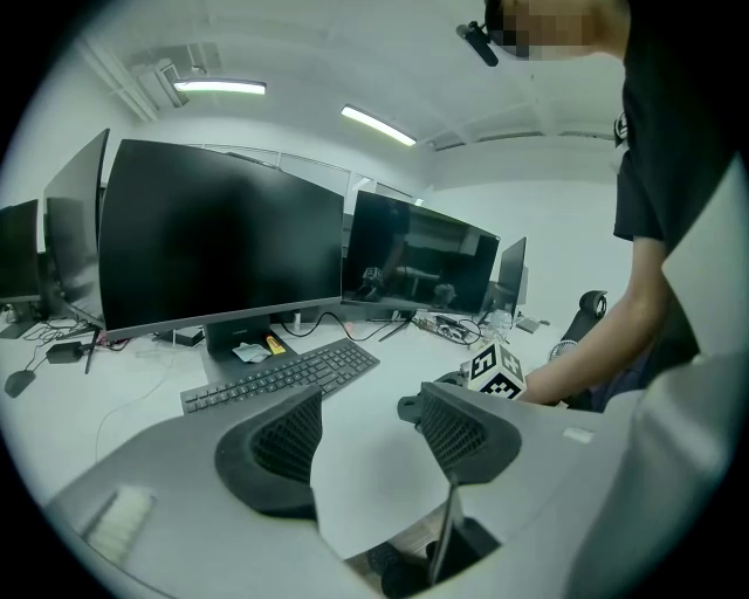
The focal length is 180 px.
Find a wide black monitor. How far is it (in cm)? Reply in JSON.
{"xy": [412, 259], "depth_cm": 59.0}
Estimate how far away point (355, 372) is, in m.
0.389
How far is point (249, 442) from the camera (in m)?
0.048
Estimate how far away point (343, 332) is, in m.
0.599
